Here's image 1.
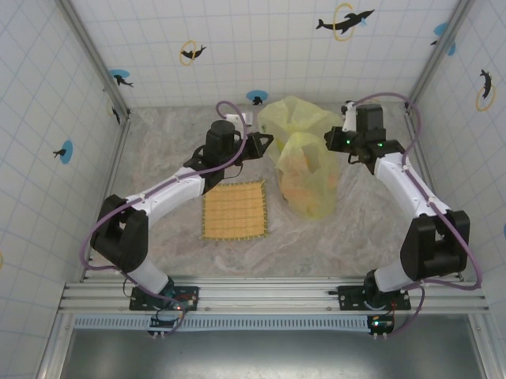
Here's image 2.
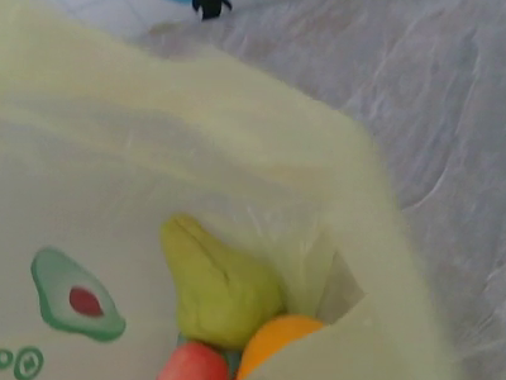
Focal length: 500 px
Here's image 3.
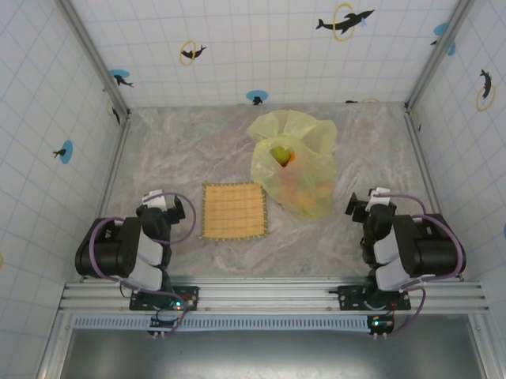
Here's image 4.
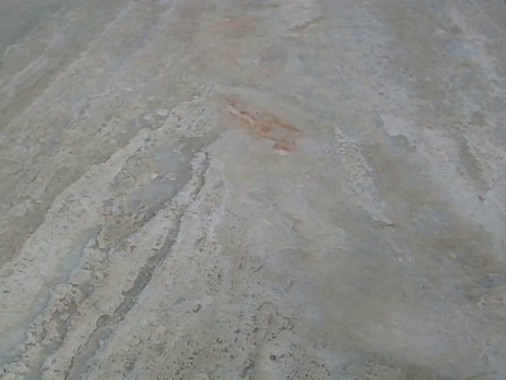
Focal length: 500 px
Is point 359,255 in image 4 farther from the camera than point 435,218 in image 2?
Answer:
no
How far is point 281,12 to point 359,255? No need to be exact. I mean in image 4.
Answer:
21 cm
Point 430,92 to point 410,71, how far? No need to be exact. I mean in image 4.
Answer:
2 cm
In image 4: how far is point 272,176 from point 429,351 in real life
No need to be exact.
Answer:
9 cm
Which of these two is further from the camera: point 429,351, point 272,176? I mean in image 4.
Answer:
point 272,176
